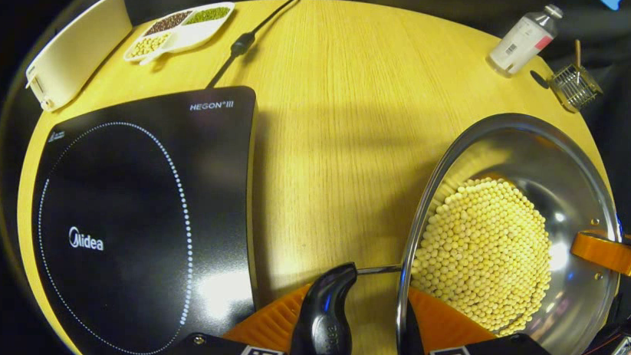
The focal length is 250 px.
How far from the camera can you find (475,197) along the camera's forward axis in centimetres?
15.5

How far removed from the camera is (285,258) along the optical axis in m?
0.147

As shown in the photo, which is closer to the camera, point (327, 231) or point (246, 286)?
point (246, 286)

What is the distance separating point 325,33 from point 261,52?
0.081 m

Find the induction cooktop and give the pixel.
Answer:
[142, 218]

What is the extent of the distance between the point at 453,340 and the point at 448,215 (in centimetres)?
10.8

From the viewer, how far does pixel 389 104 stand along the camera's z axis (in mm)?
201

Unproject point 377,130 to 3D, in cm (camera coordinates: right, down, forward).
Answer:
(4.9, -4.3, 18.9)

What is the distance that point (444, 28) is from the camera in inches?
11.07

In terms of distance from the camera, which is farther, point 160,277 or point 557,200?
point 557,200

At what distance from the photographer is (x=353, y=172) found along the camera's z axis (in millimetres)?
174

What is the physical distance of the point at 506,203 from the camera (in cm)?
15.2

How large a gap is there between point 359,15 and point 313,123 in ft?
0.740

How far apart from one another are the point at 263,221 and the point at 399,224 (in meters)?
0.095

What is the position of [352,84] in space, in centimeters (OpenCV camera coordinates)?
(3.0, -9.6, 20.6)

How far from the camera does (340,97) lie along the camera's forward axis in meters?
0.199

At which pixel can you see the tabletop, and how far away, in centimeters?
(343, 136), 18.4 centimeters

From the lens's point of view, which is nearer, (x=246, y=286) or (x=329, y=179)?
(x=246, y=286)

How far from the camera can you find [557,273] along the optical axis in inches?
4.92
